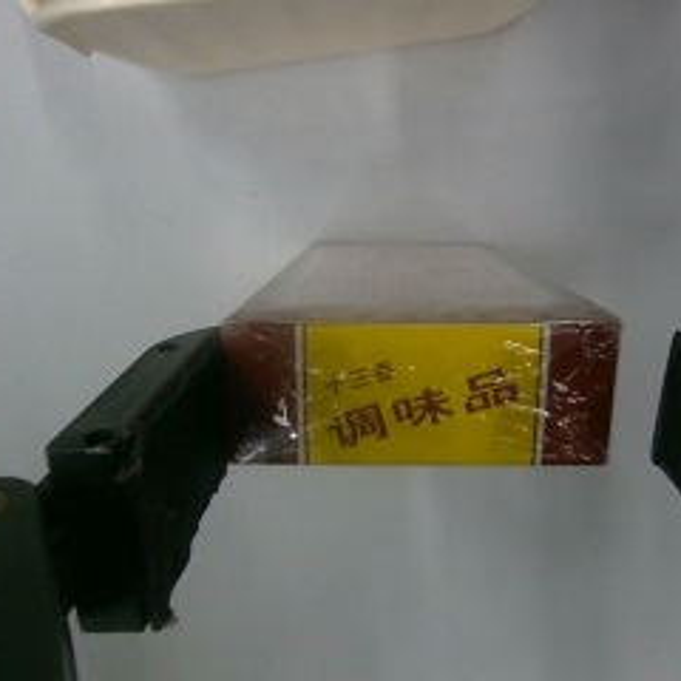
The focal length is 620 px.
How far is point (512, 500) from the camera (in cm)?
22.9
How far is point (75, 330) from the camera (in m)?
0.214
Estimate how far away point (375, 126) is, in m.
0.199
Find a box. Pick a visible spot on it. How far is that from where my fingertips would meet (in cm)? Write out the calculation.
Where the fingertips would meet: pixel (430, 375), depth ~ 11.2 cm
Box: pixel (418, 358), depth ~ 9.3 cm
Ahead = object depth - fingertip depth = 9.3 - 11.2 = -1.9 cm
Right of the fingertips ~ -0.3 cm
Down from the fingertips ~ -0.4 cm
Distance = sqrt(ahead**2 + right**2 + down**2) = sqrt((-1.9)**2 + (-0.3)**2 + (-0.4)**2) = 2.0 cm
